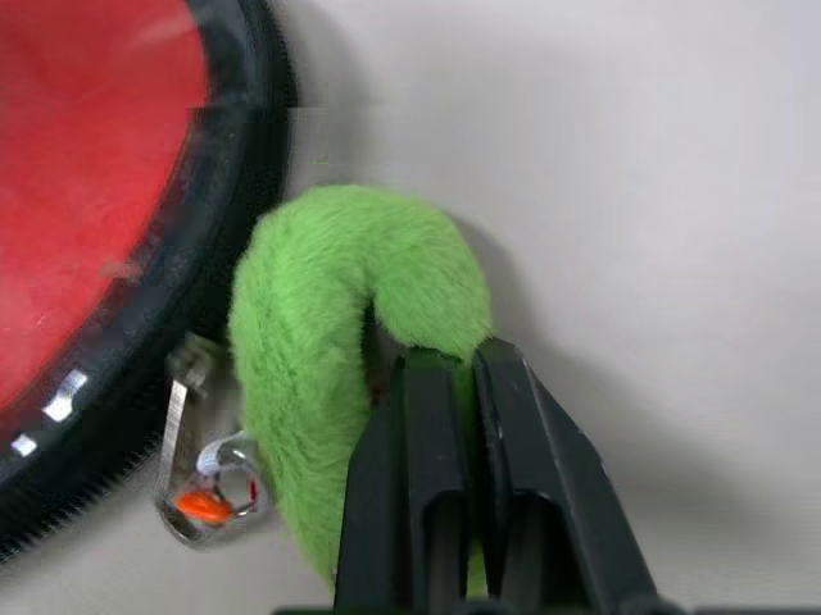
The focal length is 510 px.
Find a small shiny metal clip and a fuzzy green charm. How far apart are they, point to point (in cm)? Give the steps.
Small shiny metal clip: at (193, 502), depth ≈ 9.6 cm
Fuzzy green charm: at (340, 250), depth ≈ 9.0 cm
Difference in the image plane ≈ 5.6 cm
Depth difference = 9.6 − 9.0 = 0.6 cm
Total distance = √(difference in the image plane² + depth difference²) = √(5.6² + 0.6²) = 5.6 cm
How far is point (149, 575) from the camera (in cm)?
9.6
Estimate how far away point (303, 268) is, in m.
0.088
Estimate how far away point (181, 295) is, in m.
0.099
